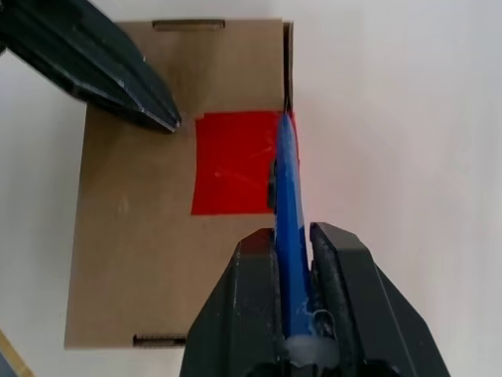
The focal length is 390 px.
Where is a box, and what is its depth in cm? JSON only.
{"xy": [156, 240], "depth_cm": 15.1}
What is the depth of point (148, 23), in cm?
17.3
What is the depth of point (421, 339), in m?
0.061
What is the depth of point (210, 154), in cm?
16.1
